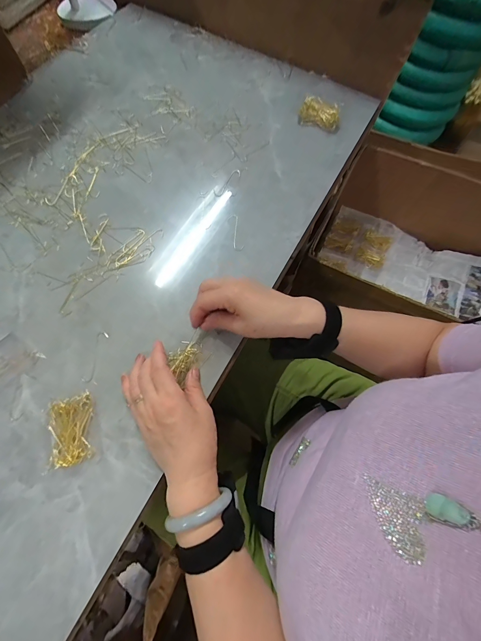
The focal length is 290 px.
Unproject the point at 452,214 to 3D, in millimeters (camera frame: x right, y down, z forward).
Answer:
(495, -247, 672)

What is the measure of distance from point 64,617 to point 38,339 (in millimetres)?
287

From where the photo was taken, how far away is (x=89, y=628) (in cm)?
50.1

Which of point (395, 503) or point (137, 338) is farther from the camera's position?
point (137, 338)

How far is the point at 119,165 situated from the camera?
47.5cm

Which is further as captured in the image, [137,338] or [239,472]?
[239,472]

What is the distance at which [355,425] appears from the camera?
0.265 metres

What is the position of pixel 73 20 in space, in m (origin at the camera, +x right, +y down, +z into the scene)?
(-0.382, -0.686, 0.658)

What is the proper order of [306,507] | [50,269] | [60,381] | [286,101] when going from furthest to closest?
[286,101], [50,269], [60,381], [306,507]

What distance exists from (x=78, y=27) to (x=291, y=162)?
65.1cm

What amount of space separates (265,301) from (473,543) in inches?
9.29

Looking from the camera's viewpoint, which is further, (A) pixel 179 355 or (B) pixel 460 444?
(A) pixel 179 355

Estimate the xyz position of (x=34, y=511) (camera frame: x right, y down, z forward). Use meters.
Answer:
(-0.214, 0.199, 0.300)

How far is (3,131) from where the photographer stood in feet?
1.623

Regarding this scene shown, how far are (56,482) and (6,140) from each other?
544mm

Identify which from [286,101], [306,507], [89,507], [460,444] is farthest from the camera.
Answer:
[286,101]

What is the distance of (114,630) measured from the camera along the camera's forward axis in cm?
48.6

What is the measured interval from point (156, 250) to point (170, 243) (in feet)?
0.077

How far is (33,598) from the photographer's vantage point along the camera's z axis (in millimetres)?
276

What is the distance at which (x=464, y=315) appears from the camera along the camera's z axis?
0.697 meters

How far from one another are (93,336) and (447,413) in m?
0.377

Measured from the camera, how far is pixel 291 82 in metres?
0.584

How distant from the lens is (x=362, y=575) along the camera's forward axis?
0.609 ft
